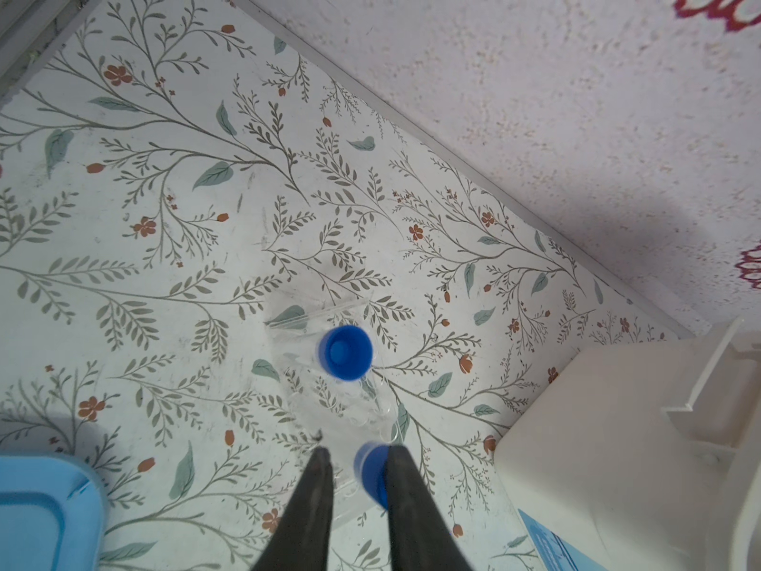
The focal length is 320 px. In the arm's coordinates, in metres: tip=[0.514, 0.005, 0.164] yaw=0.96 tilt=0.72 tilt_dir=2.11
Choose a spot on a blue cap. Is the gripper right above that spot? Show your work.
Blue cap: pixel (372, 455)
Going straight down, the gripper lands at: (350, 456)
Gap right in the picture ≈ 0.005 m
Gap up in the picture ≈ 0.001 m
Picture right, in the arm's axes = (cos(yaw), sin(yaw)) = (cos(0.96), sin(0.96)) = (0.574, 0.819)
Picture up, in the arm's axes = (-sin(yaw), cos(yaw)) = (-0.819, 0.574)
Move = gap right × picture right + gap up × picture up = 0.005 × (0.574, 0.819) + 0.001 × (-0.819, 0.574) = (0.002, 0.005) m
Target = tip + move = (0.514, 0.005) + (0.002, 0.005) = (0.516, 0.010) m
Length of the move = √(0.002² + 0.005²) = 0.005 m
Lined up (within 0.02 m)? 0.005 < 0.02, so yes
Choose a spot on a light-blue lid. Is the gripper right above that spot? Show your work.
Light-blue lid: pixel (20, 510)
Going straight down, the gripper lands at: (350, 456)
Gap right in the picture ≈ -0.146 m
Gap up in the picture ≈ -0.052 m
Picture right, in the arm's axes = (cos(yaw), sin(yaw)) = (cos(0.96), sin(0.96)) = (0.574, 0.819)
Picture up, in the arm's axes = (-sin(yaw), cos(yaw)) = (-0.819, 0.574)
Move = gap right × picture right + gap up × picture up = -0.146 × (0.574, 0.819) + (-0.052) × (-0.819, 0.574) = (-0.041, -0.149) m
Target = tip + move = (0.514, 0.005) + (-0.041, -0.149) = (0.473, -0.144) m
Length of the move = √((-0.041)² + (-0.149)²) = 0.155 m
Lined up (within 0.02 m)? 0.155 ≥ 0.02, so no
